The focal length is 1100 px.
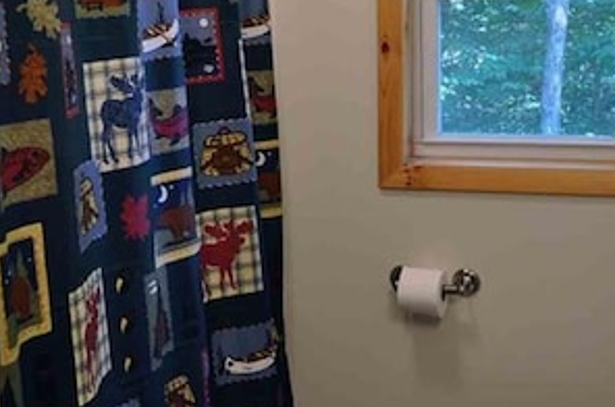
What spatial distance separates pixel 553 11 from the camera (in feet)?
8.80

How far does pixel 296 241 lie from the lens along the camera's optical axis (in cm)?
285

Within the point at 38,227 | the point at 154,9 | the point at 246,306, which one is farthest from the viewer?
the point at 246,306

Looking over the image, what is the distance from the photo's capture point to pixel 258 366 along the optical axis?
2.68 m

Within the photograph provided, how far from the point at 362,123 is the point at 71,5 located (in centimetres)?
100

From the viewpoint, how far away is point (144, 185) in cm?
219

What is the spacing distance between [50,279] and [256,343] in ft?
2.85

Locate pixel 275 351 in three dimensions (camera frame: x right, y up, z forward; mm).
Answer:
(-80, -365, 2710)

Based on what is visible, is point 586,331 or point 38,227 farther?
point 586,331

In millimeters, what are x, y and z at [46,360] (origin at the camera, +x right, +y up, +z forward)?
(-452, -273, 1882)

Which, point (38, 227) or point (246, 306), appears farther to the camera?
point (246, 306)

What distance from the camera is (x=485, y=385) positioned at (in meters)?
2.78

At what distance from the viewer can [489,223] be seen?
2703 mm

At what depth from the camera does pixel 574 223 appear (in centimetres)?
265

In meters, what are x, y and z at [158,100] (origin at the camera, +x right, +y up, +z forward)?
(-0.31, 0.22, 2.28)

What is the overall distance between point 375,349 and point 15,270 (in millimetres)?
1262

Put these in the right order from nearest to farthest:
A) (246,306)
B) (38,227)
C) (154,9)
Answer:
(38,227)
(154,9)
(246,306)

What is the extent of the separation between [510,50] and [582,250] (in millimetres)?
512

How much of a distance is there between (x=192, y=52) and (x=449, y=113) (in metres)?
0.71

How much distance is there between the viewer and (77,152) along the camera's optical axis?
194cm

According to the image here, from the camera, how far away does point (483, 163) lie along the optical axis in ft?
8.96

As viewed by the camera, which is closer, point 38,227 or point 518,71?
point 38,227

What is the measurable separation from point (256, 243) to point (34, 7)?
38.9 inches
